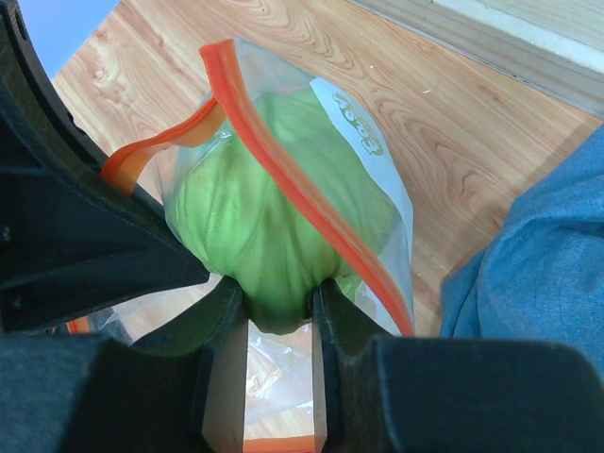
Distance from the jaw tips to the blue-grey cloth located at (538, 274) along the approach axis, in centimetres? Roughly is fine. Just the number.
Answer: 3
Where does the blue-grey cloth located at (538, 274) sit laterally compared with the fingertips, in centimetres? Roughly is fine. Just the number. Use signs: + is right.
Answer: 15
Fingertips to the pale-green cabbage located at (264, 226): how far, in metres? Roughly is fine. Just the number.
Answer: 0.05
